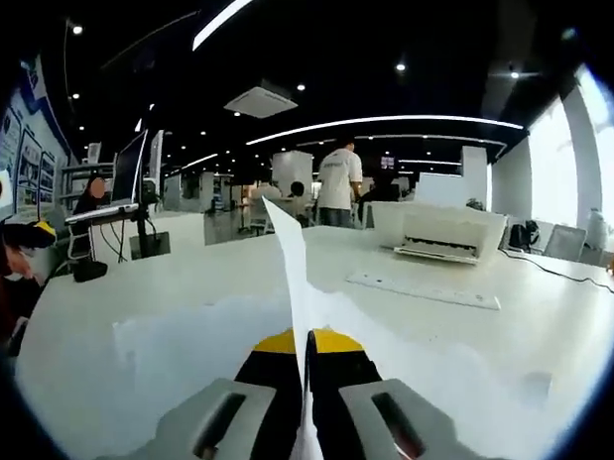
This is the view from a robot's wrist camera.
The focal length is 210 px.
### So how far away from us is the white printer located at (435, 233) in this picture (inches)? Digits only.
21.5

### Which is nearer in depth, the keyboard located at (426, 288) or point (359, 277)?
keyboard located at (426, 288)

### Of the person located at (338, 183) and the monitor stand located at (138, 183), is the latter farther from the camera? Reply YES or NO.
NO

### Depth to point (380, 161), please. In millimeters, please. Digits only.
3008

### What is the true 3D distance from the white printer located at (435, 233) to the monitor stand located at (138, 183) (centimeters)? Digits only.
97.1

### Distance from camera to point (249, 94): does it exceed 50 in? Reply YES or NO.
YES

